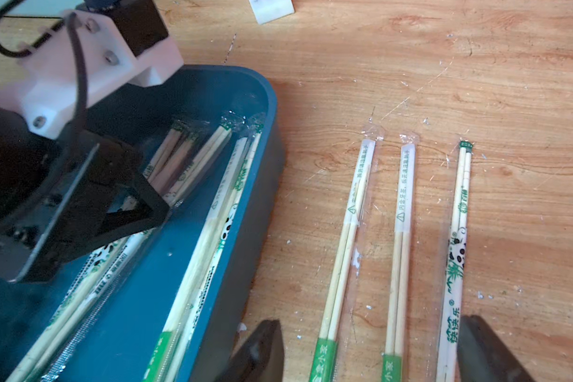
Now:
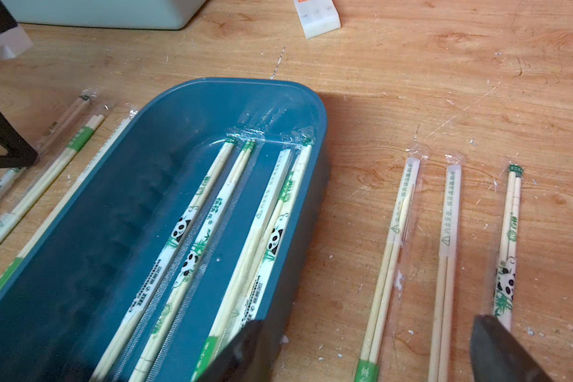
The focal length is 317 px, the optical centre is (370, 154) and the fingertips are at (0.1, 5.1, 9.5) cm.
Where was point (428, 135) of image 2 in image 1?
[383, 117]
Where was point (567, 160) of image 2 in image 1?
[513, 134]
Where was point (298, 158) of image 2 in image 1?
[251, 146]
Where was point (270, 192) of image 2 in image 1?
[227, 182]
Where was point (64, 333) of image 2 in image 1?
[3, 346]
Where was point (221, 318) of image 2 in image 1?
[175, 312]
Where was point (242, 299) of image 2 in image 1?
[196, 291]
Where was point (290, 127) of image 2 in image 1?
[242, 115]
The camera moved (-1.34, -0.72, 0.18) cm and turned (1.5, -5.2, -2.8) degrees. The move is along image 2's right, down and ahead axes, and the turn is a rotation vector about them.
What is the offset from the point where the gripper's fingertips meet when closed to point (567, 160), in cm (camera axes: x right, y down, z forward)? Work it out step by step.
In image 1: (513, 134)
Lens distortion: small
With the camera's turn undone = (513, 134) rotated by (-1.5, 5.2, 2.8) degrees = (550, 150)
Disparity in x = 550 - 567 = -17 px
Pixels from centre = 550 - 370 = 180 px
Depth = (focal length * move right - pixels from centre * move ahead) / disparity = (317 * (-1.34) - 180 * 0.18) / (-17) = (-424.78 - 32.4) / (-17) = -457.18 / (-17) = 26.9 cm
Right of the camera = (x - centre x) * depth / focal length = (567 - 370) * 26.9 / 317 = 16.7 cm
Down from the camera = (y - centre y) * depth / focal length = (160 - 154) * 26.9 / 317 = 0.5 cm
From the fingertips = (right, down, depth) - fingertips = (16.7, 0.5, 26.9) - (0.1, 5.1, 9.5) = (16.6, -4.6, 17.4) cm
Would the fingertips close on that exact spot? no
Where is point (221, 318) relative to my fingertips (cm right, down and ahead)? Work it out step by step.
In image 1: (175, 312)
Lens distortion: small
With the camera's turn undone = (175, 312) rotated by (-1.5, 5.2, 2.8) degrees = (203, 305)
Disparity in x = 203 - 221 = -18 px
Pixels from centre = 203 - 370 = -167 px
Depth = (focal length * move right - pixels from centre * move ahead) / disparity = (317 * (-1.34) - (-167) * 0.18) / (-18) = (-424.78 - (-30.06)) / (-18) = -394.72 / (-18) = 21.9 cm
Right of the camera: about -10.3 cm
Down from the camera: about 10.6 cm
From the fingertips = (right, down, depth) - fingertips = (-10.3, 10.6, 21.9) - (0.1, 5.1, 9.5) = (-10.4, 5.5, 12.4) cm
Would the fingertips close on that exact spot? no
